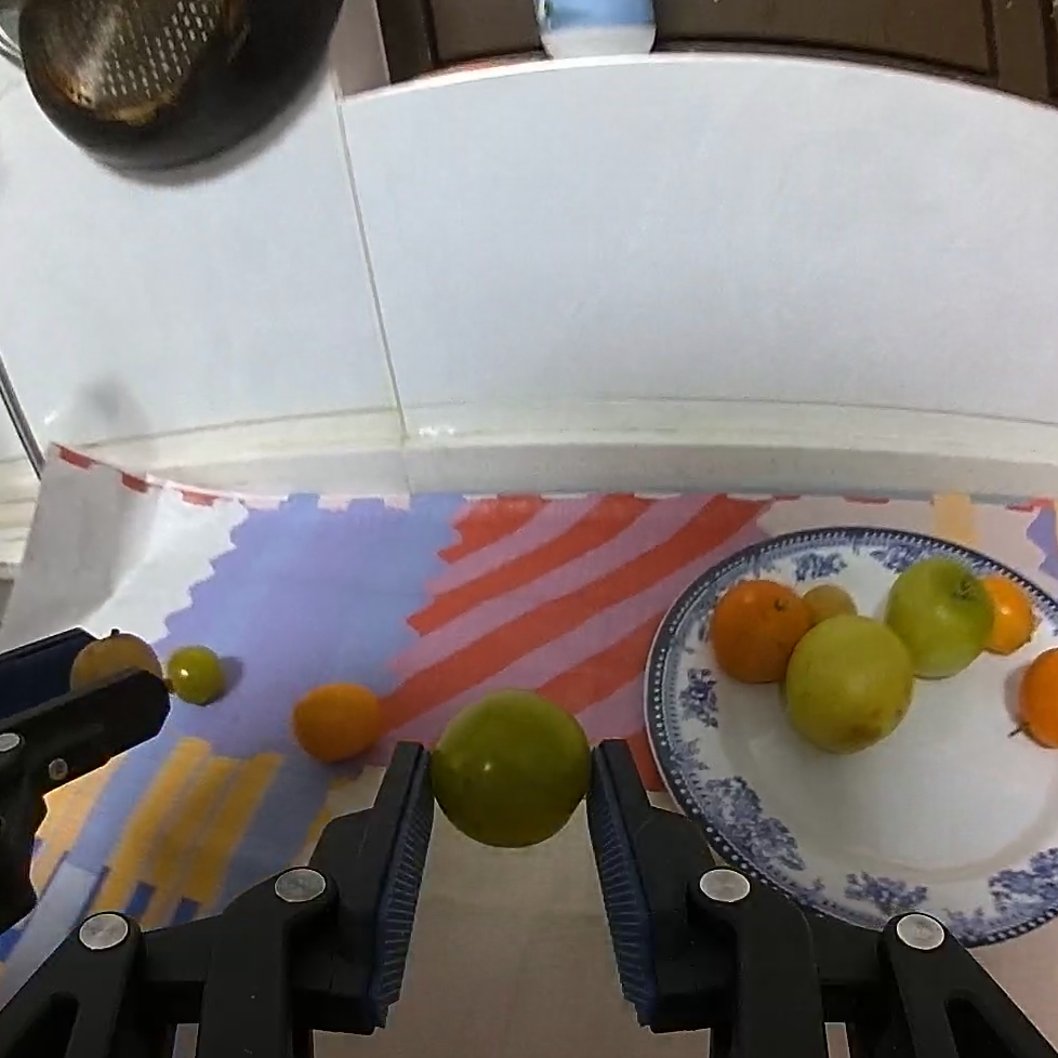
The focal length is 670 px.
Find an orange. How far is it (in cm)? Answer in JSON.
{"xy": [761, 619], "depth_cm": 24.2}
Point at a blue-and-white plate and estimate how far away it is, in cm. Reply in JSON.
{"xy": [983, 829], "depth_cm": 18.2}
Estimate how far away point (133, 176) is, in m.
0.305
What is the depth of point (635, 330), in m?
0.326
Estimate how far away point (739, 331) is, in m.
0.313
